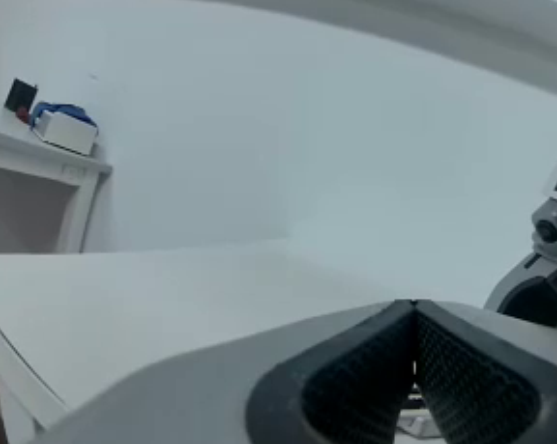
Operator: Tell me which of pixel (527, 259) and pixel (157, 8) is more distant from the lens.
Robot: pixel (157, 8)
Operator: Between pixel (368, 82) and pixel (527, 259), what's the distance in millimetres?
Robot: 611 millimeters
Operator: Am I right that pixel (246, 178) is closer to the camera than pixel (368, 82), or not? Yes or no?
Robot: no
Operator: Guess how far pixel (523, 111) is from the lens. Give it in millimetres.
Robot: 499 millimeters
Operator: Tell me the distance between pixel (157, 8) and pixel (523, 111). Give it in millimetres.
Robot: 1199 millimeters
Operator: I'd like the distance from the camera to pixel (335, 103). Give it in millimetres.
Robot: 667 millimeters
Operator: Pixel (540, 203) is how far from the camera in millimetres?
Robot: 493 millimeters
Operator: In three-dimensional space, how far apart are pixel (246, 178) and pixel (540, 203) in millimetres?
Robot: 719 millimeters
